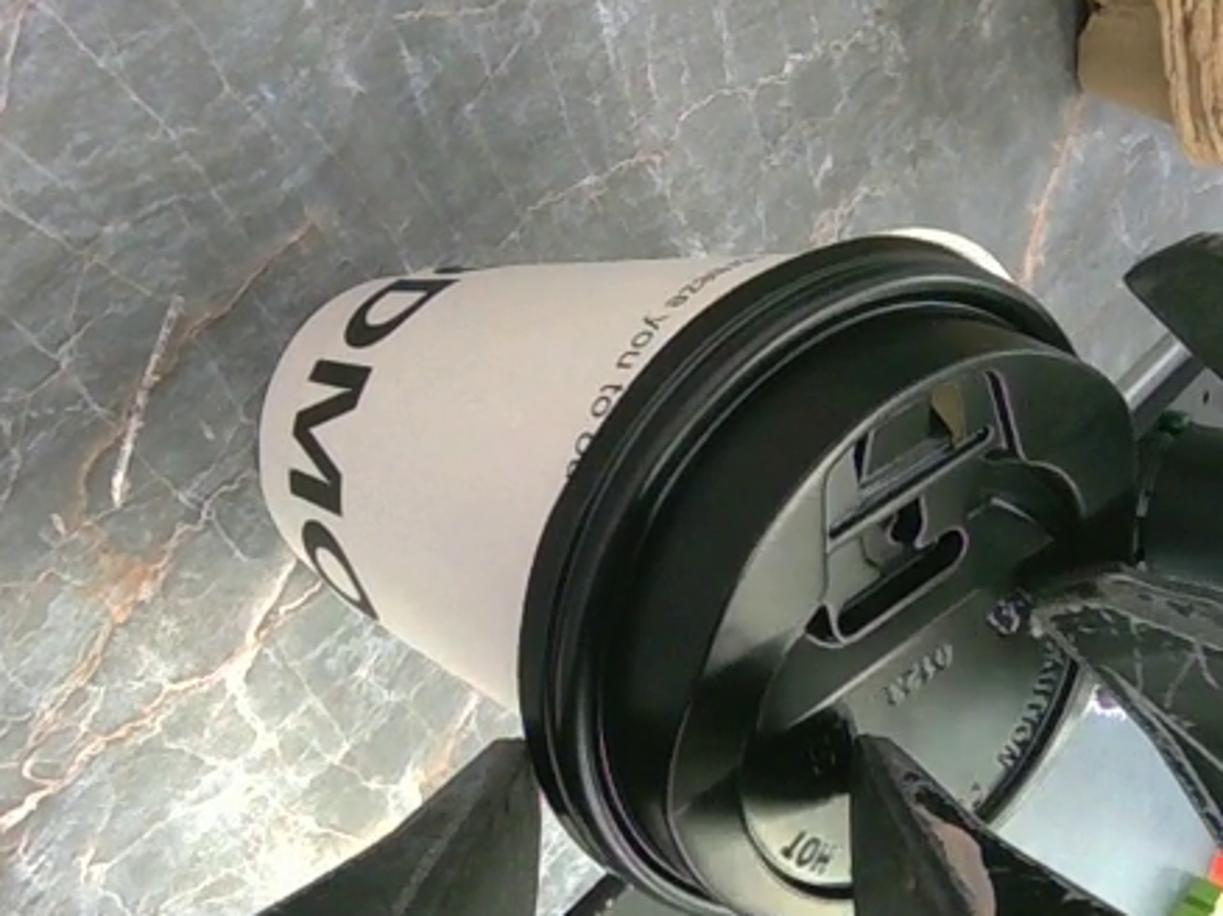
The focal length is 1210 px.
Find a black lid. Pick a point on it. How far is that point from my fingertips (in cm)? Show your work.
Where the fingertips would meet: pixel (690, 767), depth ≈ 14.9 cm
Black lid: pixel (855, 451), depth ≈ 13.1 cm
Ahead = object depth - fingertip depth = 13.1 - 14.9 = -1.8 cm
Right of the fingertips ≈ 1.8 cm
Down from the fingertips ≈ -3.6 cm
Distance = sqrt(ahead^2 + right^2 + down^2) = sqrt((-1.8)^2 + 1.8^2 + (-3.6)^2) = 4.4 cm
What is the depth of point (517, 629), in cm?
14.5
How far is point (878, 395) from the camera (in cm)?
13.0
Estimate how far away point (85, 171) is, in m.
0.176
